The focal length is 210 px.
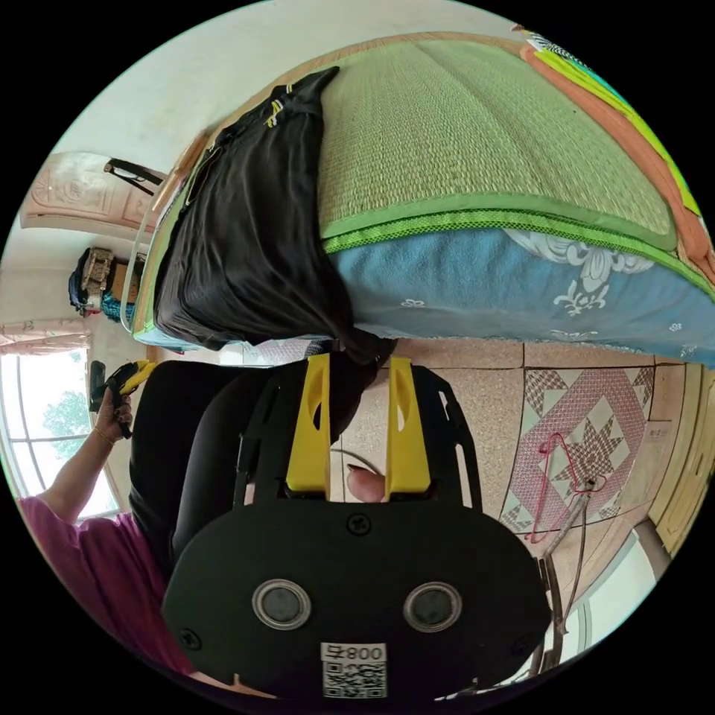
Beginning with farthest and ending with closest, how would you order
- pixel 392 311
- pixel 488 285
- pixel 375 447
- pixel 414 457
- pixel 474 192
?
pixel 375 447 > pixel 392 311 > pixel 488 285 > pixel 474 192 > pixel 414 457

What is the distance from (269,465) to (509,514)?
874 millimetres

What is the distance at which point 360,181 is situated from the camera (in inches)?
5.16

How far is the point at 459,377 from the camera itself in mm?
590

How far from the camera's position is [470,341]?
0.571 metres

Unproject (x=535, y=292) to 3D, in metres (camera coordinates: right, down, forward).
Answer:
(0.131, -0.053, 0.119)

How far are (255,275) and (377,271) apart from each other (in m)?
0.122

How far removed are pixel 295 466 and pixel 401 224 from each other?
14.5 cm

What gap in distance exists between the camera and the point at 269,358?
0.938m

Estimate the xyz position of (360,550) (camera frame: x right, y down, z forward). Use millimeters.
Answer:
(0, 45, 38)

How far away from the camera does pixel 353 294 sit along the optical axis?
7.39 inches

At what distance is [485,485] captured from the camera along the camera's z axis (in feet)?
1.804

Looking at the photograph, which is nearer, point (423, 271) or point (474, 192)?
point (474, 192)

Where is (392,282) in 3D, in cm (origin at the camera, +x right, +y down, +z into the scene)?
(2.6, -6.5, 16.0)

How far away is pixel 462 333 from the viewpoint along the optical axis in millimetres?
307

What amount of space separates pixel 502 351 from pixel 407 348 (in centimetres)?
29.4

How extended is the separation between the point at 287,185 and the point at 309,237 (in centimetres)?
8.0

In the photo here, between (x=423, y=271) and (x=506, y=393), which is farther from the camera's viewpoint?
(x=506, y=393)

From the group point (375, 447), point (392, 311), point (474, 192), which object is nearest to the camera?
point (474, 192)

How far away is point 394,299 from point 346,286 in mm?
45

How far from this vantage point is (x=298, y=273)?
16.6 centimetres

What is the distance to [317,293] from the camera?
175 mm

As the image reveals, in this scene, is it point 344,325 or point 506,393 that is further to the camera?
point 506,393
